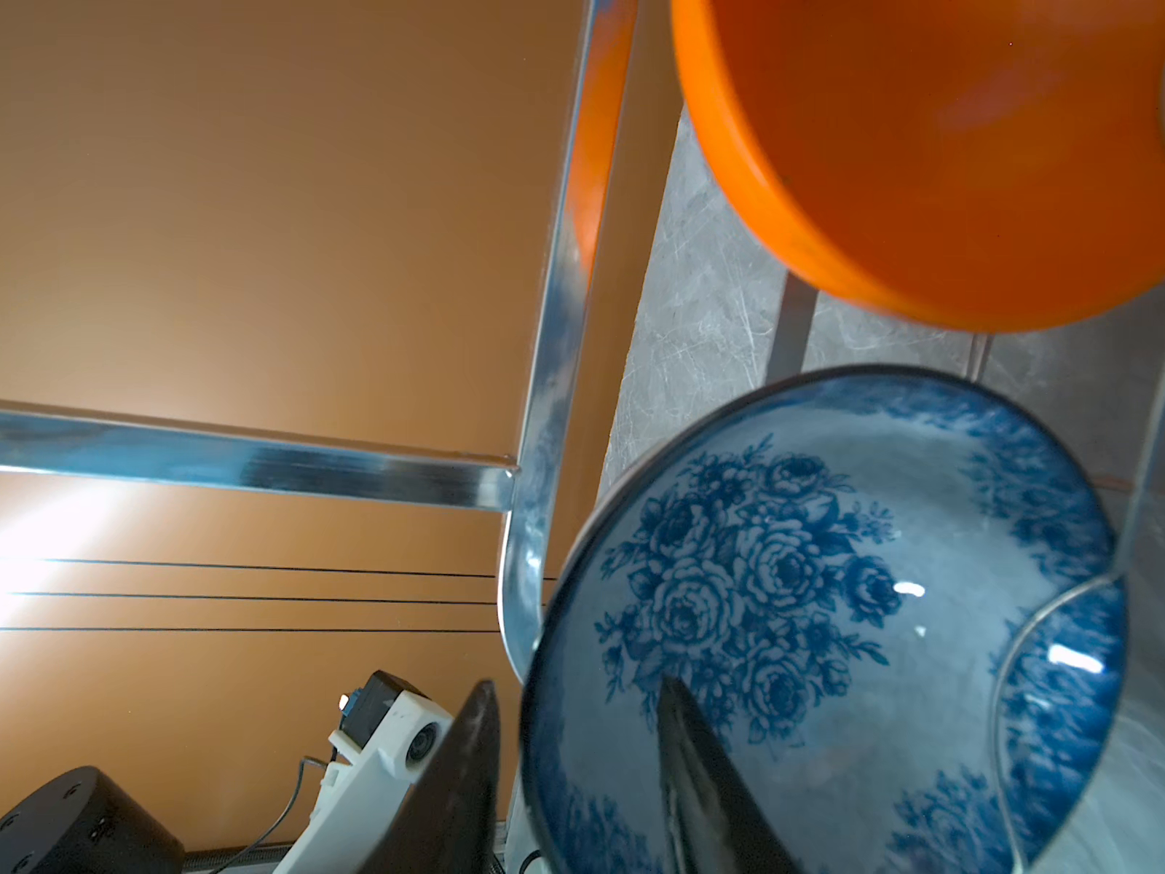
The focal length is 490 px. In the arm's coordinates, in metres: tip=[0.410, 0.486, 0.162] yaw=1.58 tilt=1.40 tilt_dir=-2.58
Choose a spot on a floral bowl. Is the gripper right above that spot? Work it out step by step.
Floral bowl: pixel (802, 605)
Where the gripper would land: (572, 704)
Error right in the image ≈ -0.010 m (measured parallel to the ground, though from here the point appears right of the landing spot)
Error up in the image ≈ 0.023 m
Image right, in the arm's axes = (cos(yaw), sin(yaw)) = (cos(1.58), sin(1.58)) = (-0.009, 1.000)
Image up, in the arm's axes = (-sin(yaw), cos(yaw)) = (-1.000, -0.009)
Move = error right × image right + error up × image up = -0.010 × (-0.009, 1.000) + 0.023 × (-1.000, -0.009) = (-0.023, -0.010) m
Target = tip + move = (0.410, 0.486) + (-0.023, -0.010) = (0.387, 0.476) m
Distance to move = √((-0.023)² + (-0.010)²) = 0.025 m
Lined up (within 0.02 m)? 0.025 ≥ 0.02, so no
